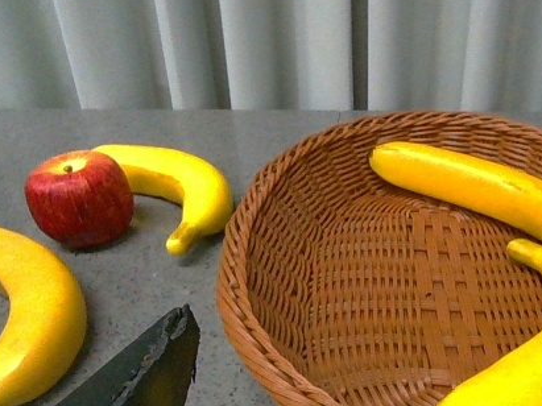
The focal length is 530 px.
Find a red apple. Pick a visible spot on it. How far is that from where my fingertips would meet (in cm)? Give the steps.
Where the fingertips would meet: pixel (392, 320), depth ≈ 10.0 cm
Red apple: pixel (79, 197), depth ≈ 36.7 cm
Forward = object depth - fingertip depth = 36.7 - 10.0 = 26.7 cm
Right of the fingertips ≈ -19.9 cm
Down from the fingertips ≈ -2.6 cm
Distance = √(forward² + right² + down²) = √(26.7² + (-19.9)² + (-2.6)²) = 33.4 cm
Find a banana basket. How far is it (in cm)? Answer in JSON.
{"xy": [367, 294], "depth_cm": 33.1}
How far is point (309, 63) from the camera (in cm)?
64.9
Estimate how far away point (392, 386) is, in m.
0.27
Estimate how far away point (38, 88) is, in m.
0.69
